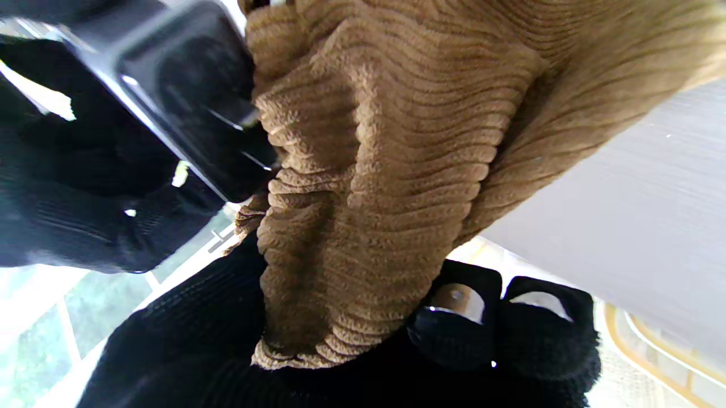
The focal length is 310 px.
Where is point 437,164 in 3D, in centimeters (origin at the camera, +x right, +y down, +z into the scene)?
(1.8, -1.2, 7.0)

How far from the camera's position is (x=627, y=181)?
0.25 meters

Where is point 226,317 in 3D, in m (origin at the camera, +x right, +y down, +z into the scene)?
(-0.028, 0.022, 0.068)

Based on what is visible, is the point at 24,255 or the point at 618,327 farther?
the point at 618,327

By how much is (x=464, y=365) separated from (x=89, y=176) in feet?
0.45

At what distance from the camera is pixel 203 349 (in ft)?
0.20

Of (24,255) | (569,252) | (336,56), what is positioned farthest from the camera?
(569,252)

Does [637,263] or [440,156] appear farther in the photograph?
[637,263]

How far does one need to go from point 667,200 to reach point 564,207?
0.09m

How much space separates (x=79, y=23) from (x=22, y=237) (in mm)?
69

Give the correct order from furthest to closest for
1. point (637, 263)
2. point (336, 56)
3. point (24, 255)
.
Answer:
point (637, 263)
point (24, 255)
point (336, 56)

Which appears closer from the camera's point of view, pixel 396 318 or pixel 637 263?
pixel 396 318

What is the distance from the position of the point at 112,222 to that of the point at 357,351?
97mm

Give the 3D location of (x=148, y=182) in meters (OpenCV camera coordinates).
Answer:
(-0.084, -0.014, 0.127)

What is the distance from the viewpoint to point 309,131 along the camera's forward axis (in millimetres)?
69

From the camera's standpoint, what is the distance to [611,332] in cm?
37.7

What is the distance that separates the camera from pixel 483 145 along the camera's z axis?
7.1 centimetres

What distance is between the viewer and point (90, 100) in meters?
0.12

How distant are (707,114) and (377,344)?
0.25 metres

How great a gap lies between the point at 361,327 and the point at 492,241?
460 mm

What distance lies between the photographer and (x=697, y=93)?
0.17 metres

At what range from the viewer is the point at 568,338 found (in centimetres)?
6.7

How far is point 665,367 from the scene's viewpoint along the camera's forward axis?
1.137 feet
